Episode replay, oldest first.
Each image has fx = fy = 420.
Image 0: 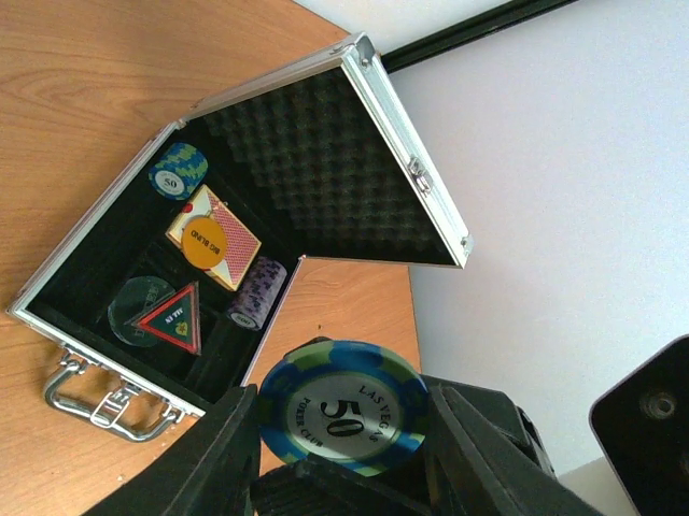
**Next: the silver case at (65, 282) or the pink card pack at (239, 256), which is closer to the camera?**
the silver case

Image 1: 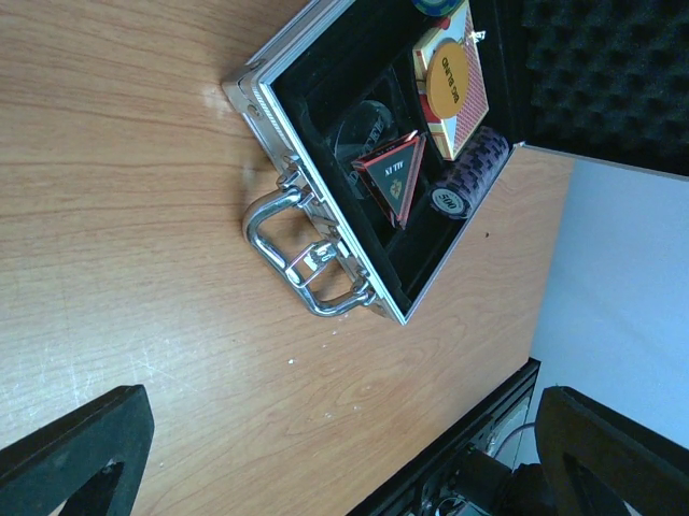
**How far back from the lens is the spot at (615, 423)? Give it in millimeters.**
around 71 mm

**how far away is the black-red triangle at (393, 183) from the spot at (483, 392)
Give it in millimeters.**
around 432 mm

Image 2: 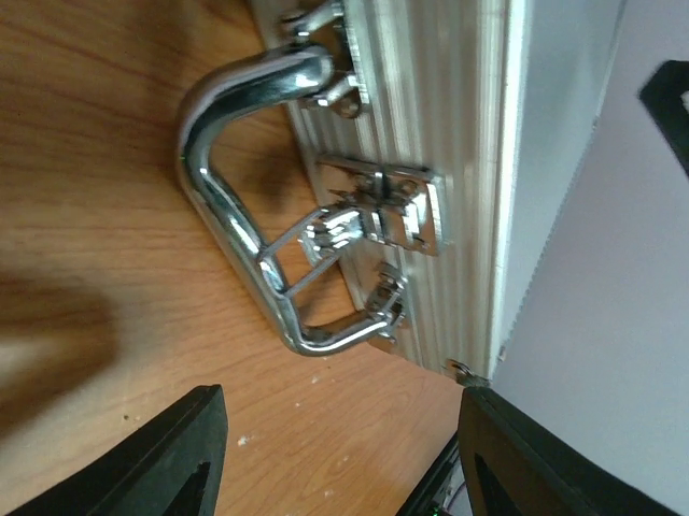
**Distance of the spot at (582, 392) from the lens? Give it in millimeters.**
around 647 mm

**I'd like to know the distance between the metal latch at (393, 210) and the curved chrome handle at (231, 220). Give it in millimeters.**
around 42 mm

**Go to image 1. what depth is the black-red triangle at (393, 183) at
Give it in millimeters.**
around 280 mm

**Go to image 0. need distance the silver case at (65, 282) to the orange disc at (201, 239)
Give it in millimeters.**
around 120 mm

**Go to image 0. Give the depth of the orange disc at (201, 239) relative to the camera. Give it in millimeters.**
around 396 mm

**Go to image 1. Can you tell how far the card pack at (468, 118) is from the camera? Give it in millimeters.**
around 321 mm

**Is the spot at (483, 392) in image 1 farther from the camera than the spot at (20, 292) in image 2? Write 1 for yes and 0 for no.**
1

